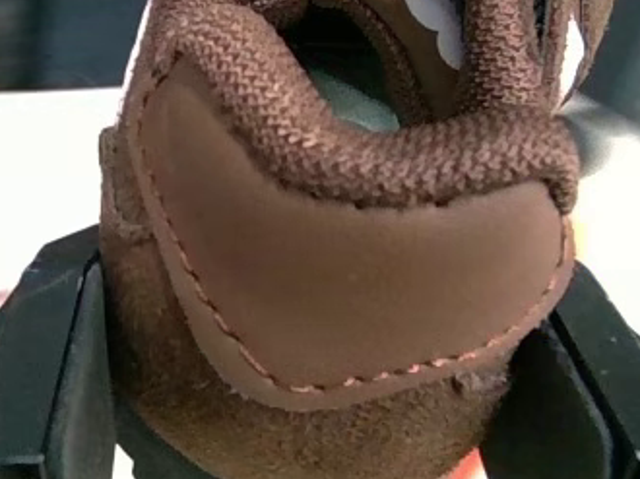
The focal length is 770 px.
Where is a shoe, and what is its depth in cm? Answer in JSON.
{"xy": [342, 167], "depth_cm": 6.1}
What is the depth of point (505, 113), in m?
0.07
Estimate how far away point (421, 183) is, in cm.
6.1
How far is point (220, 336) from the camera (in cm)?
7.1
